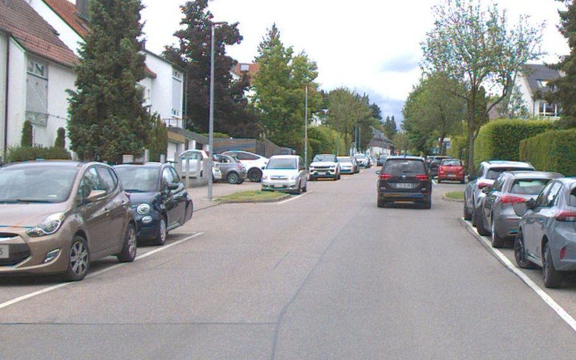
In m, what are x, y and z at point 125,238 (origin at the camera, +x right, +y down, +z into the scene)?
(-2.52, 0.87, 16.20)

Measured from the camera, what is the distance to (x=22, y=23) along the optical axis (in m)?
47.3

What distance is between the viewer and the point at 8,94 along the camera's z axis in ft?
144

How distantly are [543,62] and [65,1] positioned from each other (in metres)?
35.0

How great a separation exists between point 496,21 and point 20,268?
2913 centimetres

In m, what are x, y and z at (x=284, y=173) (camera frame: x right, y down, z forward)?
(-0.12, -0.29, 43.28)

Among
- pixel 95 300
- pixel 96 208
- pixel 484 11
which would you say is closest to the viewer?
pixel 95 300

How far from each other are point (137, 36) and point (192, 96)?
3720cm

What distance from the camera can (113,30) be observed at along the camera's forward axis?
41183mm

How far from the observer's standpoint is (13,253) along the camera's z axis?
532 inches

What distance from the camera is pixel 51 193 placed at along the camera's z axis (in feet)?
47.7

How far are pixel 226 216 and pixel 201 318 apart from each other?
16893 mm

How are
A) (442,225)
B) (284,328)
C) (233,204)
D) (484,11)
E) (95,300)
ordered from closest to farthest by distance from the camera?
1. (284,328)
2. (95,300)
3. (442,225)
4. (233,204)
5. (484,11)

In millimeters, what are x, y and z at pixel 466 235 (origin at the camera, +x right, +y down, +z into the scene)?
(3777, 1134, 21211)

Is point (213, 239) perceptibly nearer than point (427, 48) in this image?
Yes

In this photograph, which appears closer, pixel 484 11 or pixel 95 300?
pixel 95 300

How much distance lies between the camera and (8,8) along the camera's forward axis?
47688 mm

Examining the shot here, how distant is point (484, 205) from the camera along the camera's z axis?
21.9 m

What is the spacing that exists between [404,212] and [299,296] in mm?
17678

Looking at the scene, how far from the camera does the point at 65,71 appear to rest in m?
48.0

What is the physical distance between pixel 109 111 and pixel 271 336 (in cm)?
3266

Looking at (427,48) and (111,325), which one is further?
(427,48)

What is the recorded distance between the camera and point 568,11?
42311mm
